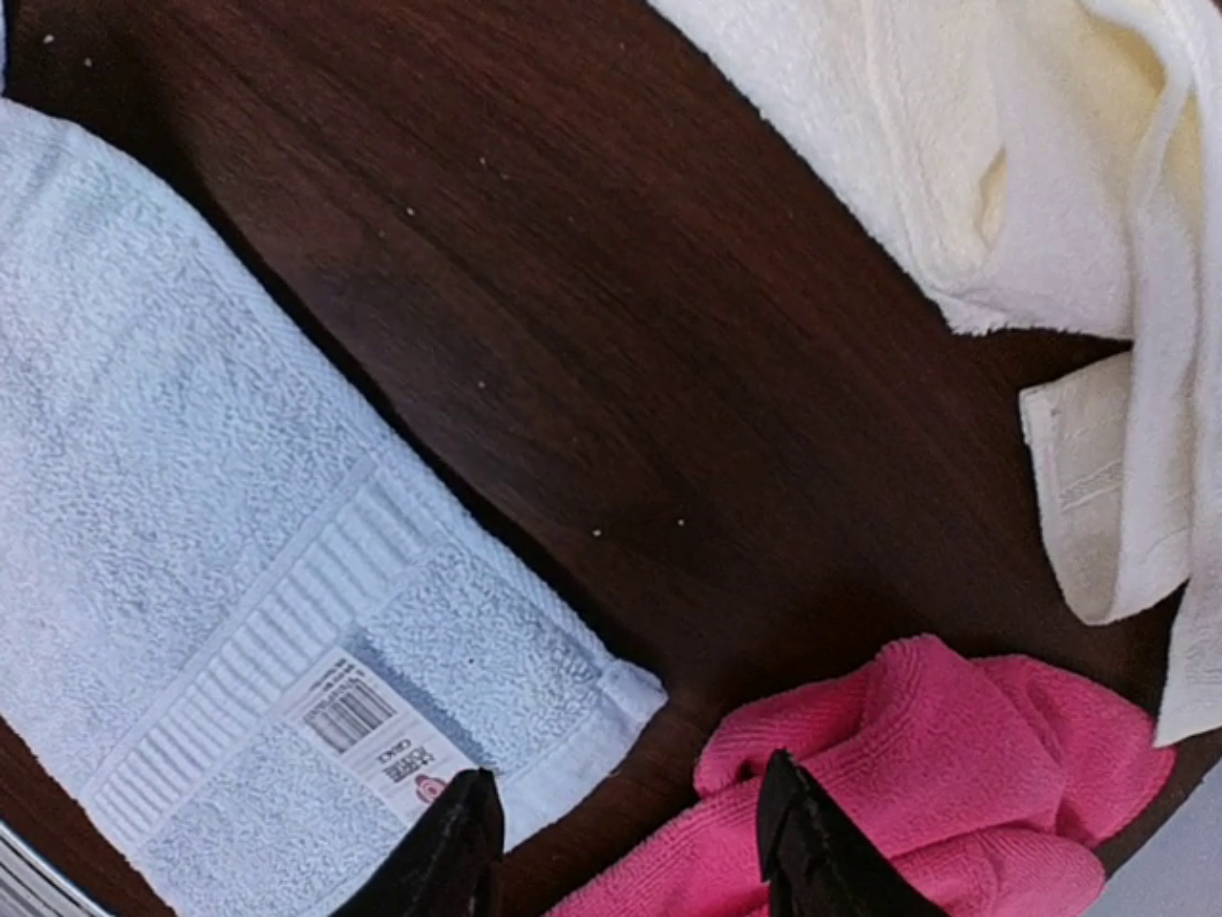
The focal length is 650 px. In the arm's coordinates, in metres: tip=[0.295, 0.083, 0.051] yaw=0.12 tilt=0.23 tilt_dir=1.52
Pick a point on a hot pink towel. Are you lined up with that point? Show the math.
Hot pink towel: pixel (986, 772)
Going straight down, the gripper lands at: (622, 675)
Error right in the picture ≈ 0.079 m
Error up in the picture ≈ -0.022 m
Picture right, in the arm's axes = (cos(yaw), sin(yaw)) = (cos(0.12), sin(0.12)) = (0.993, 0.120)
Picture up, in the arm's axes = (-sin(yaw), cos(yaw)) = (-0.120, 0.993)
Move = error right × picture right + error up × picture up = 0.079 × (0.993, 0.120) + (-0.022) × (-0.120, 0.993) = (0.081, -0.012) m
Goal = tip + move = (0.295, 0.083) + (0.081, -0.012) = (0.376, 0.071) m
Length of the move = √(0.081² + (-0.012)²) = 0.082 m
Lined up (within 0.02 m)? 0.082 ≥ 0.02, so no
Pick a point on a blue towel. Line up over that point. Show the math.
Blue towel: pixel (226, 539)
Going straight down, the gripper lands at: (622, 675)
Error right in the picture ≈ -0.087 m
Error up in the picture ≈ 0.032 m
Picture right, in the arm's axes = (cos(yaw), sin(yaw)) = (cos(0.12), sin(0.12)) = (0.993, 0.120)
Picture up, in the arm's axes = (-sin(yaw), cos(yaw)) = (-0.120, 0.993)
Move = error right × picture right + error up × picture up = -0.087 × (0.993, 0.120) + 0.032 × (-0.120, 0.993) = (-0.090, 0.021) m
Goal = tip + move = (0.295, 0.083) + (-0.090, 0.021) = (0.205, 0.104) m
Length of the move = √((-0.090)² + 0.021²) = 0.092 m
Lined up before moving (within 0.02 m)? 0.092 ≥ 0.02, so no
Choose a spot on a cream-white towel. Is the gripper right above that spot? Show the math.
Cream-white towel: pixel (1024, 148)
Going straight down, the gripper lands at: (622, 675)
Error right in the picture ≈ 0.065 m
Error up in the picture ≈ 0.102 m
Picture right, in the arm's axes = (cos(yaw), sin(yaw)) = (cos(0.12), sin(0.12)) = (0.993, 0.120)
Picture up, in the arm's axes = (-sin(yaw), cos(yaw)) = (-0.120, 0.993)
Move = error right × picture right + error up × picture up = 0.065 × (0.993, 0.120) + 0.102 × (-0.120, 0.993) = (0.052, 0.109) m
Goal = tip + move = (0.295, 0.083) + (0.052, 0.109) = (0.347, 0.192) m
Length of the move = √(0.052² + 0.109²) = 0.121 m
Lined up (within 0.02 m)? 0.121 ≥ 0.02, so no
